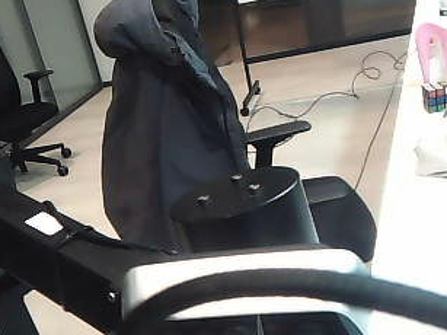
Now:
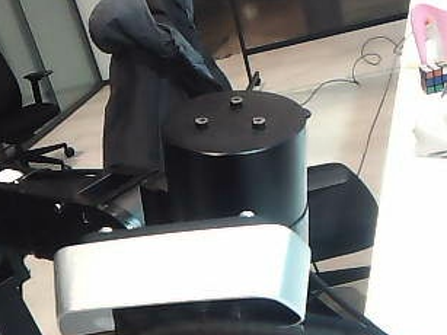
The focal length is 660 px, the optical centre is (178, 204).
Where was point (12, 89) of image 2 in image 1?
[11, 88]
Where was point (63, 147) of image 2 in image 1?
[60, 148]
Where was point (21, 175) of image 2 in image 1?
moved
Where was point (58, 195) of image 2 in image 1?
moved
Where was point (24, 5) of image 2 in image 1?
[26, 3]
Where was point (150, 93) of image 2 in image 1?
[153, 100]
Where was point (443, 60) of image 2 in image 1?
[446, 80]
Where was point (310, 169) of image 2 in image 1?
[309, 182]
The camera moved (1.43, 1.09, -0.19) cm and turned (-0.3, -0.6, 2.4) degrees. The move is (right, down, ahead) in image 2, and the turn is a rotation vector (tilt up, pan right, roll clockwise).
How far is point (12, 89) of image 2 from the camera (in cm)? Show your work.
Same point in image 1: (11, 88)
Lens distortion: small
Corrected for the turn = (11, 88) rotated by (0.3, 0.6, -2.4) degrees = (13, 92)
Disparity in y = 92 - 89 = 3 px, too small to triangulate
Depth by eye ≈ 426.9 cm
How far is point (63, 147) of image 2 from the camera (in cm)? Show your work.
Same point in image 1: (60, 148)
Lens distortion: small
Corrected for the turn = (60, 148) rotated by (0.3, 0.6, -2.4) degrees = (65, 149)
Disparity in x = 65 - 63 = 2 px, too small to triangulate
Depth by eye ≈ 458.4 cm
